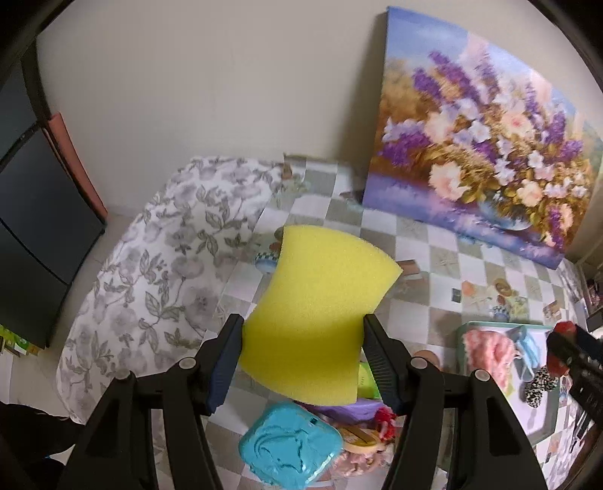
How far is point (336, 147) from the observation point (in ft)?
1.525

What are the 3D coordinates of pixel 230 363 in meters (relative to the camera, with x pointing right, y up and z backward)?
(-0.030, -0.045, -0.090)

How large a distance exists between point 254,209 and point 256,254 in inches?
4.21

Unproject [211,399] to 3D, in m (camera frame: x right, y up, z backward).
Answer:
(-0.030, -0.048, -0.064)

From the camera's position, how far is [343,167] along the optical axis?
1.442 ft

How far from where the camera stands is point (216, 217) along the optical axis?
16.83 inches

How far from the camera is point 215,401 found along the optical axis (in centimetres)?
6.7

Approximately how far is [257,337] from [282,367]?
2.0 centimetres

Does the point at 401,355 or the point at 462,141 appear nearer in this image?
the point at 401,355

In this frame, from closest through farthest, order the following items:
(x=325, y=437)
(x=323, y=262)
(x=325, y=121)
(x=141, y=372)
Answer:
(x=323, y=262) < (x=325, y=437) < (x=141, y=372) < (x=325, y=121)

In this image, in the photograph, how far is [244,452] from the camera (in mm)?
153

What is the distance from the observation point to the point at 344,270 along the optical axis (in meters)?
0.130

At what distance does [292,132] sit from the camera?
0.463 meters

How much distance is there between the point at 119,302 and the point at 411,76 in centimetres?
63.8

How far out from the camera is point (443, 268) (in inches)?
13.82

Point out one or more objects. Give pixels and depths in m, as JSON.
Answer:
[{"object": "counter", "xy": [425, 248], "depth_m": 0.375}, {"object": "sponge", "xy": [316, 312], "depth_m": 0.120}, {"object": "blue bumpy toy", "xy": [291, 449], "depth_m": 0.155}]

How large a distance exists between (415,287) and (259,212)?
0.307m

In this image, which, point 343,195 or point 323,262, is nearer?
point 323,262
